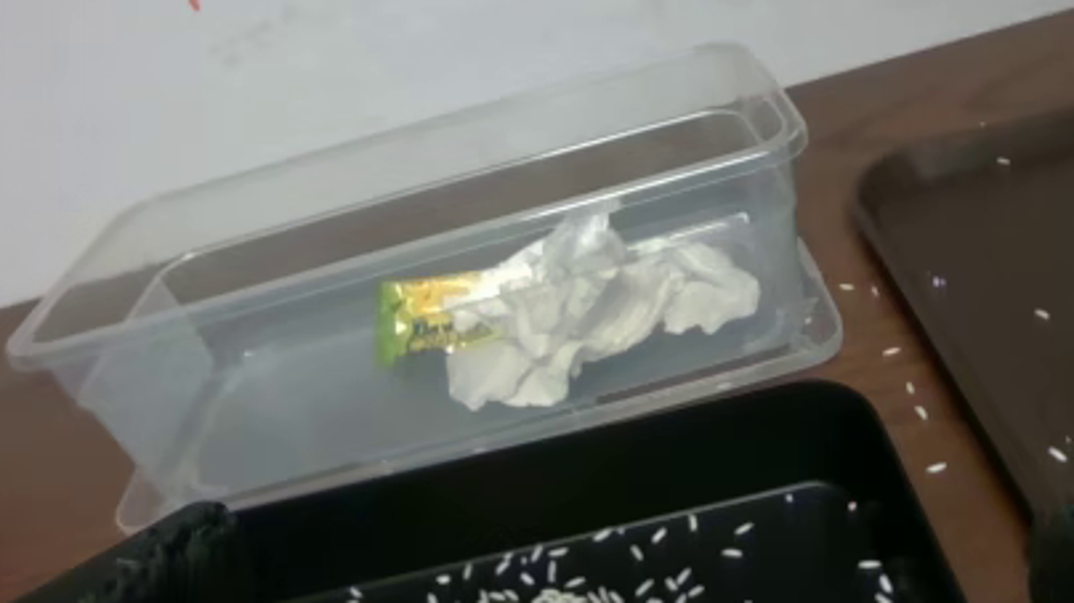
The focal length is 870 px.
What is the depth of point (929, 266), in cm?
40.0
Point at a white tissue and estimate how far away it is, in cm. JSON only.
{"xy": [583, 293], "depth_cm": 35.4}
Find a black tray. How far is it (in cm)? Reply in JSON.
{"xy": [777, 460], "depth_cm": 30.7}
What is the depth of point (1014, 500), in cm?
28.6
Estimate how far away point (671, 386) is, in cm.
36.4
